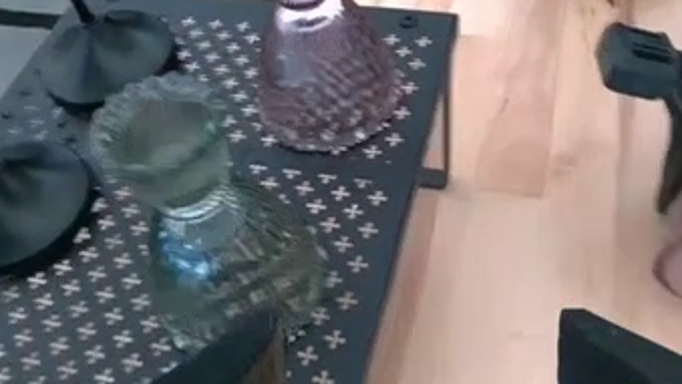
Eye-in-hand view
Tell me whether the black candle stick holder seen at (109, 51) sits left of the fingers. Yep.
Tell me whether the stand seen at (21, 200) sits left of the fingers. Yep.
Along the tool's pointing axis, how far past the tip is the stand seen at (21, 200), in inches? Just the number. 6.1
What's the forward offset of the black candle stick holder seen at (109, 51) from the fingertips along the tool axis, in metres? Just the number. 0.227
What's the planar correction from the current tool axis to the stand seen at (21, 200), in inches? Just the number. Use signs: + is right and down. -6.0, 0.9
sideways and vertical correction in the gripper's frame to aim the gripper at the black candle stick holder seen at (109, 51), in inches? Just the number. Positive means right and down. -5.3, -1.1
